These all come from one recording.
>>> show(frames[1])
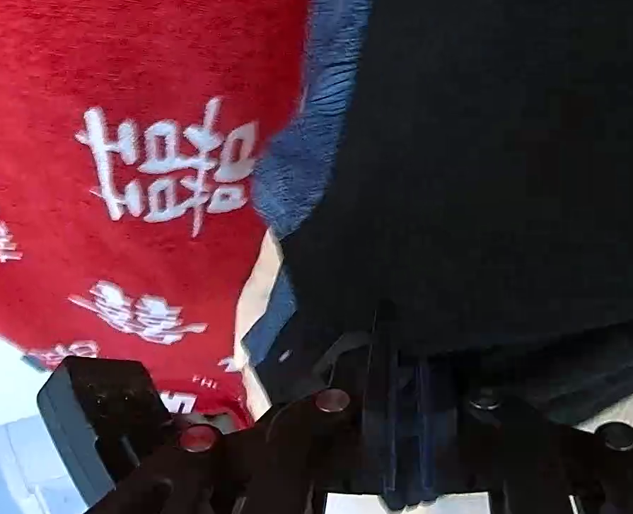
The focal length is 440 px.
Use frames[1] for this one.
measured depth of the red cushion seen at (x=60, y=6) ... 173 mm.
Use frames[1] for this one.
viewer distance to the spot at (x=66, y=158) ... 287 mm.
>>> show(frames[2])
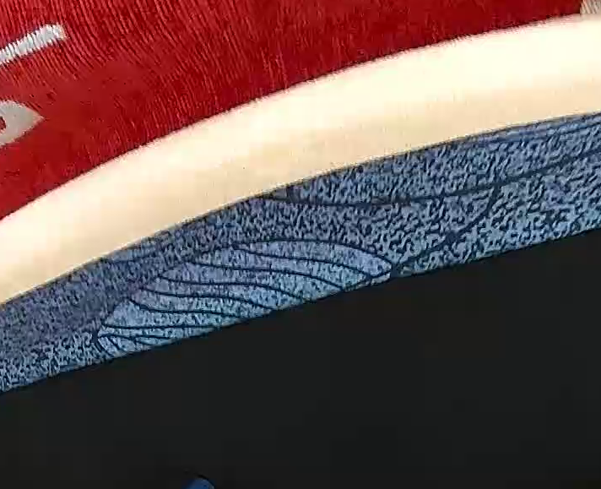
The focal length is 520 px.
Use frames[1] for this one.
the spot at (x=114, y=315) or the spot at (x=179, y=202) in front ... The spot at (x=179, y=202).
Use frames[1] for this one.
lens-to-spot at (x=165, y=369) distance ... 950 mm.
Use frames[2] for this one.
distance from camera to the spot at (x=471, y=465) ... 123 mm.
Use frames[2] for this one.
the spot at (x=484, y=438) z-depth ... 125 mm.
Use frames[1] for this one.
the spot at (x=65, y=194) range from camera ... 330 mm.
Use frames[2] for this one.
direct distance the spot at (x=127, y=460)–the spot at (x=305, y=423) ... 65 mm.
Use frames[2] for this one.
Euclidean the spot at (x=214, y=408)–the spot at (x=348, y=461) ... 45 mm.
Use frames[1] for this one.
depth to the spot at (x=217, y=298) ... 602 mm.
